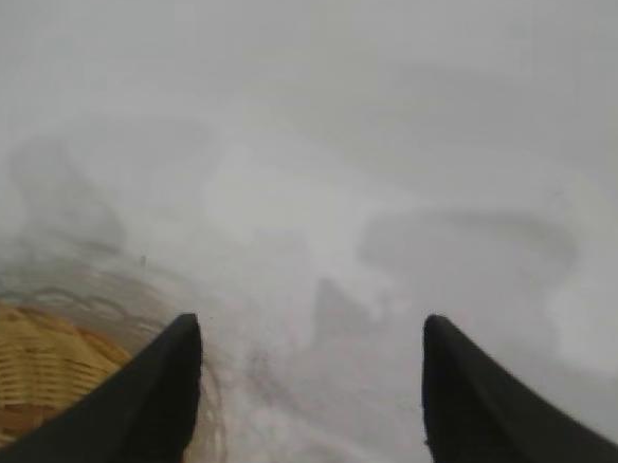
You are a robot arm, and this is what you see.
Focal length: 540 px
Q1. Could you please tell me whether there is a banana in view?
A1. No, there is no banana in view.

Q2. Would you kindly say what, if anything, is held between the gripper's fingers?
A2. Nothing is held between the gripper's fingers; the space between them is empty.

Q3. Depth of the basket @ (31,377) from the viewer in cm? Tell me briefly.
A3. The basket @ (31,377) sits about 25.8 cm away.

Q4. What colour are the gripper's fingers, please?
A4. The gripper's fingers are black.

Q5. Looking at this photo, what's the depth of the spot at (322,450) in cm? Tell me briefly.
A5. It's about 22.7 cm away.

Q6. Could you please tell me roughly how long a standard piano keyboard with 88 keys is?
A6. A standard 88-key piano keyboard is a little over 1.2 metres long.

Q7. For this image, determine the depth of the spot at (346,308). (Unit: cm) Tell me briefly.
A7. That's 23.2 cm.

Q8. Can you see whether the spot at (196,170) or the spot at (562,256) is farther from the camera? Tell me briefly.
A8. The farther one is the spot at (196,170).

